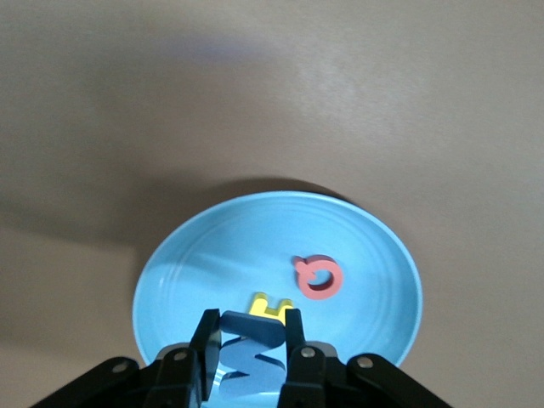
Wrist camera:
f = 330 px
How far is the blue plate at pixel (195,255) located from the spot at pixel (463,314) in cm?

21.7 cm.

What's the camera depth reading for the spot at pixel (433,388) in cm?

29.2 cm.

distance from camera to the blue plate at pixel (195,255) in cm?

22.1 cm.

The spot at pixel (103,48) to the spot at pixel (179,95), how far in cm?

4.6 cm.

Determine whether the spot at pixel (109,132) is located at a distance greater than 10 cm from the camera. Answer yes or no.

Yes.

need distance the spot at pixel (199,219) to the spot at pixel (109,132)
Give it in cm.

7.5 cm.

